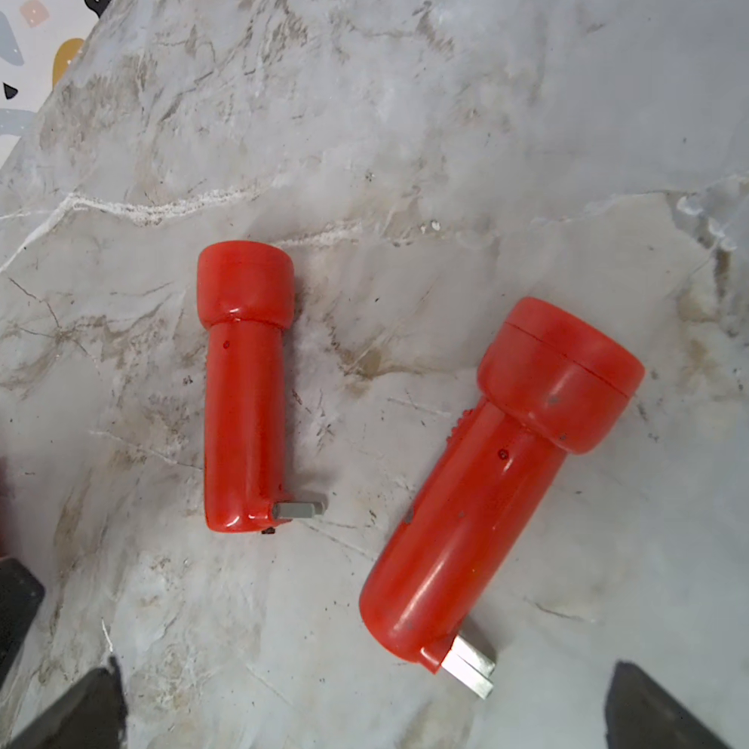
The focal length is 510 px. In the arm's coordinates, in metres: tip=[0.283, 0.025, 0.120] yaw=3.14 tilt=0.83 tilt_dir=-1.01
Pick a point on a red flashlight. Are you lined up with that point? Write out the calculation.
Red flashlight: at (557, 377)
Spot straight below the gripper: (514, 611)
Offset right in the image ≈ 0.029 m
Offset up in the image ≈ 0.068 m
Image right, in the arm's axes = (cos(yaw), sin(yaw)) = (cos(3.14), sin(3.14)) = (-1.000, 0.002)
Image up, in the arm's axes = (-sin(yaw), cos(yaw)) = (-0.002, -1.000)
Move = offset right × image right + offset up × image up = 0.029 × (-1.000, 0.002) + 0.068 × (-0.002, -1.000) = (-0.029, -0.068) m
Goal = tip + move = (0.283, 0.025) + (-0.029, -0.068) = (0.254, -0.043) m
Length of the move = √((-0.029)² + (-0.068)²) = 0.074 m
Lined up (within 0.02 m)? 0.074 ≥ 0.02, so no
